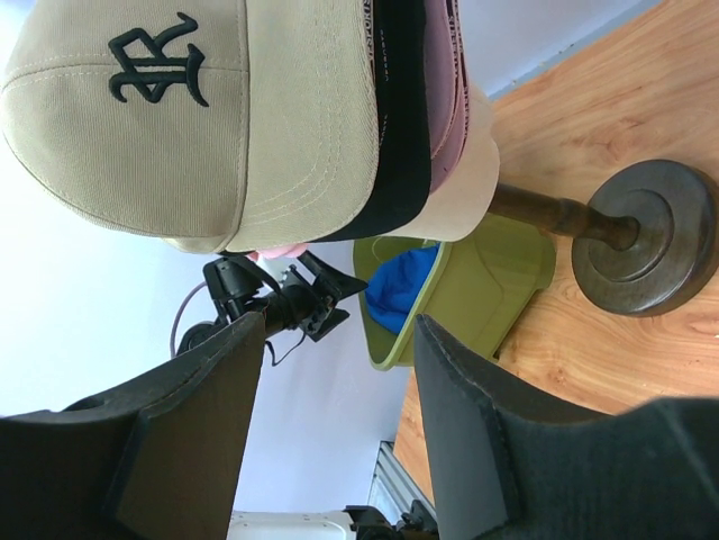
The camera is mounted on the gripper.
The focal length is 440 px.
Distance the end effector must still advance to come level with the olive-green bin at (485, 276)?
9.7 in.
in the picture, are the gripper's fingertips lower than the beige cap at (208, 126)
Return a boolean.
True.
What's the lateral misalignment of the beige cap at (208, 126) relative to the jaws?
2.6 in left.
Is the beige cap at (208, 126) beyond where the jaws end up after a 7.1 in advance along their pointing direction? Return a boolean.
False
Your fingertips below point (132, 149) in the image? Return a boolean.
True.
